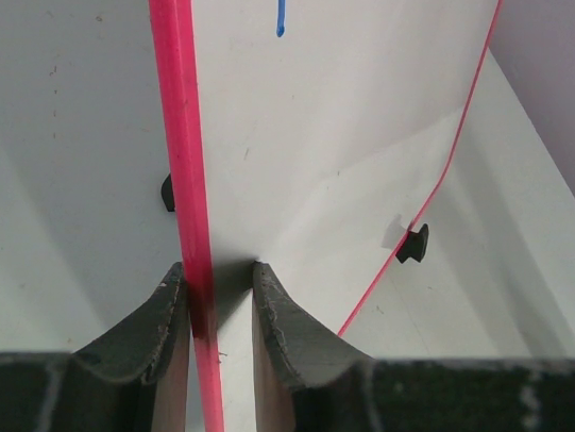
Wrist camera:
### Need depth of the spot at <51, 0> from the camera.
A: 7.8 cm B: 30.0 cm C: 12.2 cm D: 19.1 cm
B

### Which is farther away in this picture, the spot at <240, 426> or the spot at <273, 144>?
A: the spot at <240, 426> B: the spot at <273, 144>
A

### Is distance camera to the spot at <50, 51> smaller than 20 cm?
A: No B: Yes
A

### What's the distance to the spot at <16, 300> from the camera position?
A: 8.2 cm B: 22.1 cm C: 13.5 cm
B

